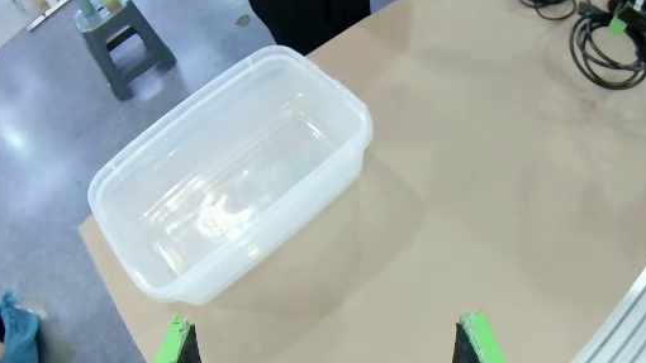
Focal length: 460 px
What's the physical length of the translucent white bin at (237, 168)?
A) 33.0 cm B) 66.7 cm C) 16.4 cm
A
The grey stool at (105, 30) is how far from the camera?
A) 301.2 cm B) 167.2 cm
B
